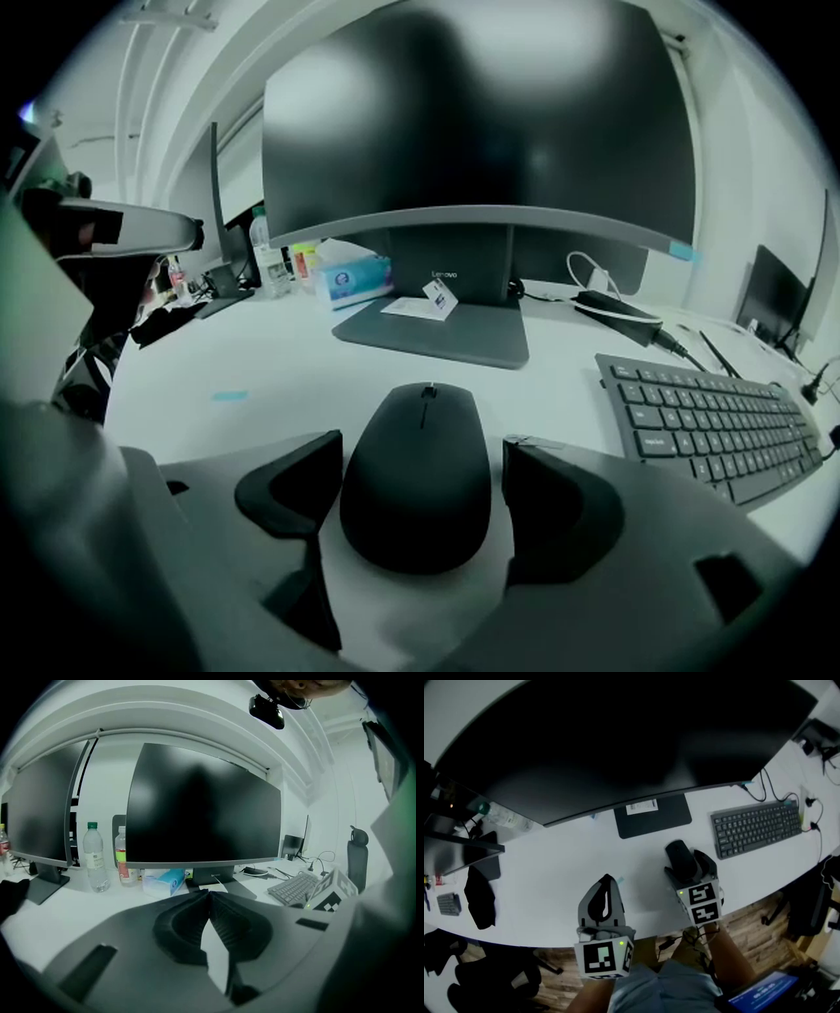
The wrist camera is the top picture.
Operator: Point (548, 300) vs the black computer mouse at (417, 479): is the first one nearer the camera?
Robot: nope
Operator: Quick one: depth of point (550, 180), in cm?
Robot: 12.1
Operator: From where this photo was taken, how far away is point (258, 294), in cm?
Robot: 48.6
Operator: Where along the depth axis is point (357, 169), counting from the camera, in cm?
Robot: 16.8
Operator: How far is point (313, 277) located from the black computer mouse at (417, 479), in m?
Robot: 0.362
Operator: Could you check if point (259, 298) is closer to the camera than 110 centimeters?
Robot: yep
